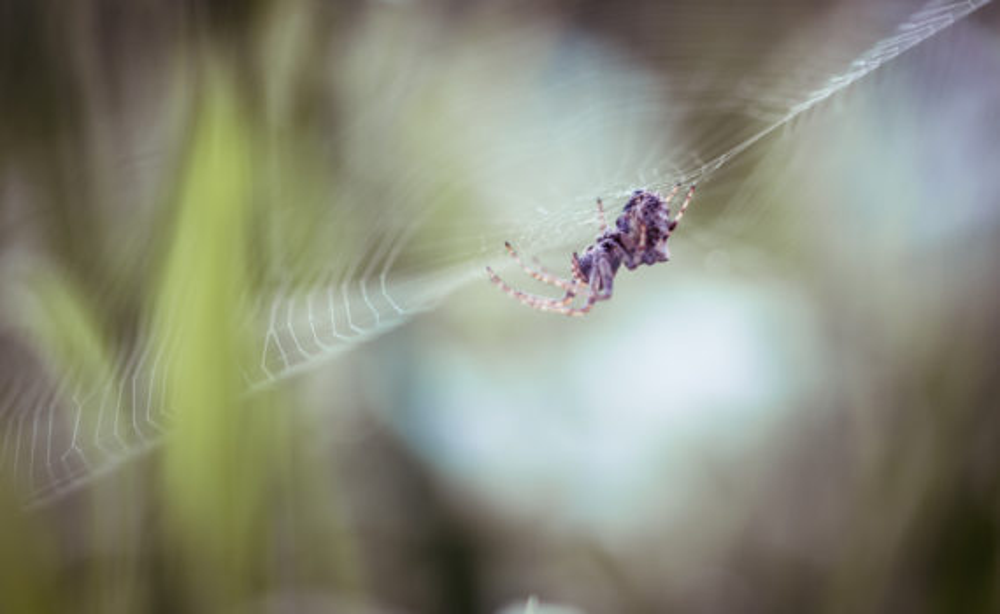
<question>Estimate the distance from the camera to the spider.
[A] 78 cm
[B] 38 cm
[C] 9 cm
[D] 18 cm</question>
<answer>C</answer>
